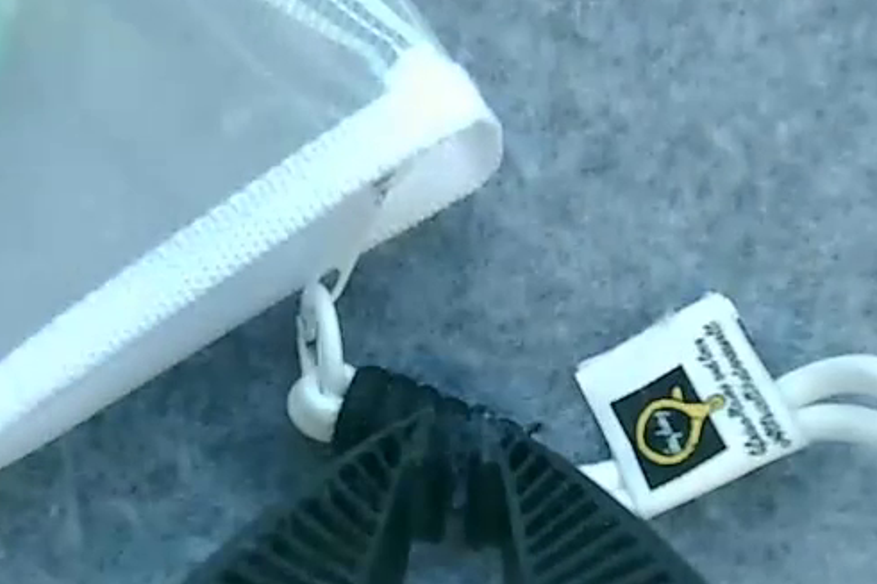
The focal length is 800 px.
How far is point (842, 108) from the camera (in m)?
0.141
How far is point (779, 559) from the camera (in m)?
0.131
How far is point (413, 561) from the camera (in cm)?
13.7
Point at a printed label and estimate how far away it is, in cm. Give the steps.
Pixel: (692, 415)
Edges: (610, 446), (764, 366)
Span in pixels = sqrt((764 - 610)^2 + (446 - 366)^2) = 174 px
Physical span: about 2.8 cm
Depth = focal length * physical span / span in pixels = 800 * 2.8 / 174 = 12.9 cm
